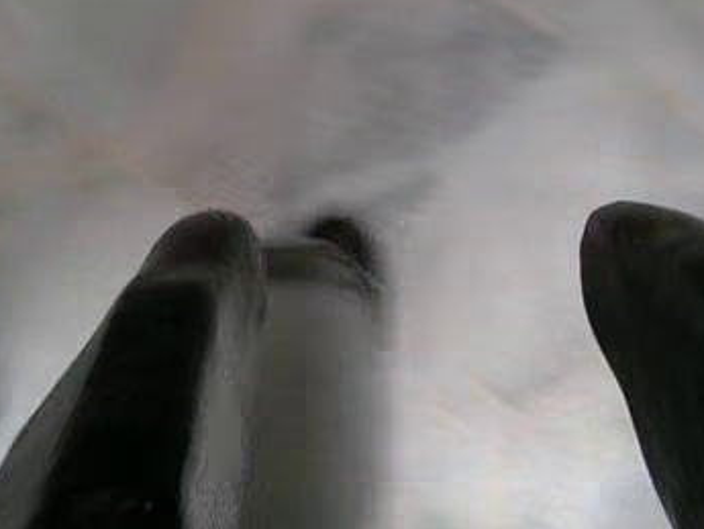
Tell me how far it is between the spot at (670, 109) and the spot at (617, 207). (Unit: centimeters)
59.4 centimeters
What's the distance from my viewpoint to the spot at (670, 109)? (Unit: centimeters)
64.3 centimeters
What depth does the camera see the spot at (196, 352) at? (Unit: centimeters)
6.8 centimeters
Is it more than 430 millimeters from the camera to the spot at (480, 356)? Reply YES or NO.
YES
